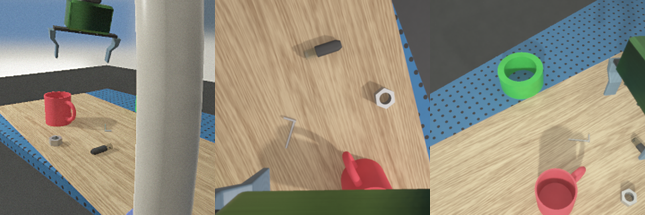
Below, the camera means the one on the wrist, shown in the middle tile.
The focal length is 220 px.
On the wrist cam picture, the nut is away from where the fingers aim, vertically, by 48 millimeters up.
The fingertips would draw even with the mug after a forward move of 150 millimeters.
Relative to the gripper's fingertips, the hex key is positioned 83 millimeters left, 7 millimeters up and 168 millimeters forward.
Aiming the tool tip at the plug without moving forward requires 34 millimeters left and 115 millimeters up.
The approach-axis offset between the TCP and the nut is 170 millimeters.
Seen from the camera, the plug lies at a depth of 286 millimeters.
